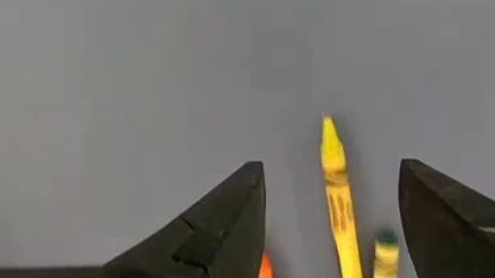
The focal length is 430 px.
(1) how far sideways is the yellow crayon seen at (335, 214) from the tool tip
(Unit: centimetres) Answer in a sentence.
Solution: Seen from the wrist camera, the yellow crayon seen at (335, 214) is offset from the fingertips by 0.5 centimetres to the right.
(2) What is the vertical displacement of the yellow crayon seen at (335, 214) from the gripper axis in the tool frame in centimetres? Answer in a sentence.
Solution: The gripper's vertical error to the yellow crayon seen at (335, 214), expressed in its own frame, is 3.0 centimetres down.
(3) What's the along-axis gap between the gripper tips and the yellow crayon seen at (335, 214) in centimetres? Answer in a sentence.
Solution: The forward offset of the yellow crayon seen at (335, 214) from the gripper's fingertips along the gripper's axis is 3.3 centimetres.
